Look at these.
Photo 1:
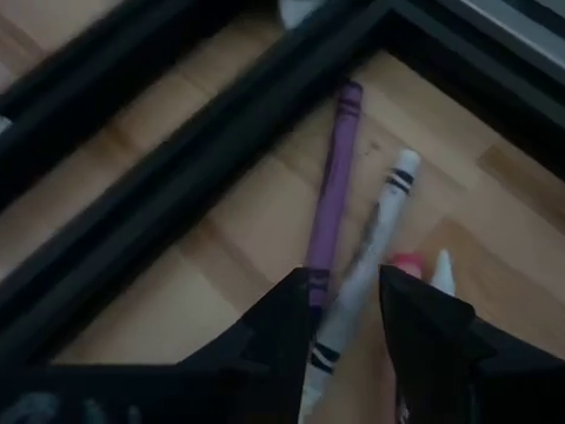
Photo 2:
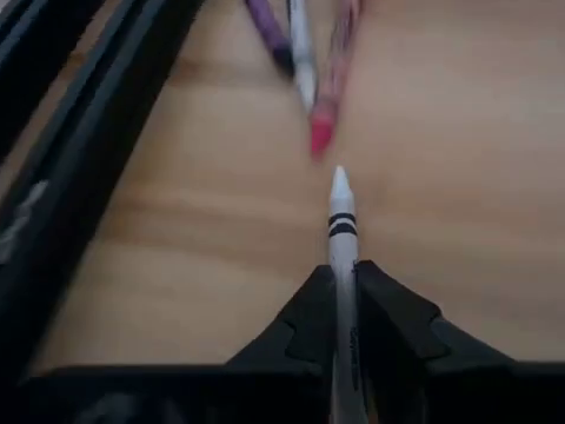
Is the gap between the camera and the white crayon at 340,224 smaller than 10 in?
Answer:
yes
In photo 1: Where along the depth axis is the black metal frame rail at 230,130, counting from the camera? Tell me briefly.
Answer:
4.9 in, roughly.
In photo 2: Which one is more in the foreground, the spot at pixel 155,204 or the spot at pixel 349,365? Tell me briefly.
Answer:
It looks like the spot at pixel 349,365 is nearer.
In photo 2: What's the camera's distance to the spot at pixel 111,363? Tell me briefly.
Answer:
Maybe 4.0 in.
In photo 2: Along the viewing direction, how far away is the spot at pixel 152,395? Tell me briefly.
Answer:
It's roughly 1.4 in from the lens.
